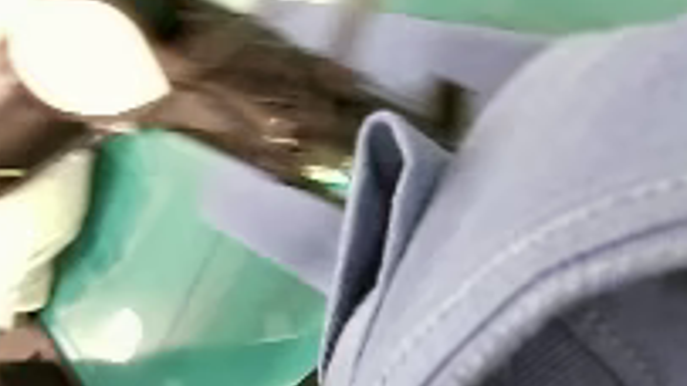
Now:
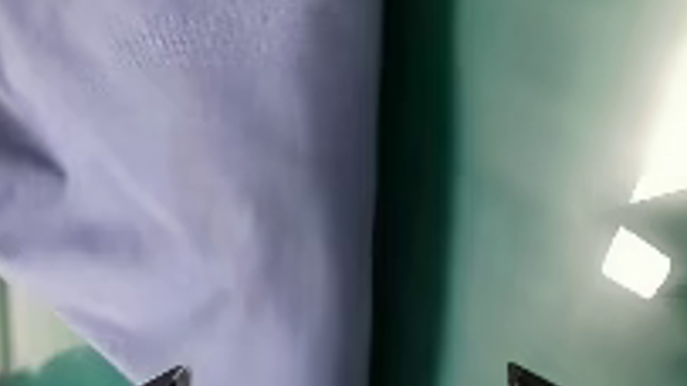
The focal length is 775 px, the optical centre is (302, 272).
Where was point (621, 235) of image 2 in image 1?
out of view
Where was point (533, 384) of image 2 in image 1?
on the gripper
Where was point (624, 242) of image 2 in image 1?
out of view
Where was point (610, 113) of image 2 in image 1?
out of view
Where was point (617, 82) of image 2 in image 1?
out of view
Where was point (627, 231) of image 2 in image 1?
out of view
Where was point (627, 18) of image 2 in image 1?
out of view
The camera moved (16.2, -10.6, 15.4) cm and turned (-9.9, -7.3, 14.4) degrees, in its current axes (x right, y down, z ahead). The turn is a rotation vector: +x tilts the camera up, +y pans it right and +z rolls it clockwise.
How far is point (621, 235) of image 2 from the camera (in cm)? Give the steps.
Match in image 1: out of view, so can't triangulate
Depth by eye ≈ 16.0 cm
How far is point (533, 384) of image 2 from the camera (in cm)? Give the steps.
Match in image 1: it moves with the camera, so can't triangulate
Depth by eye ≈ 15.9 cm
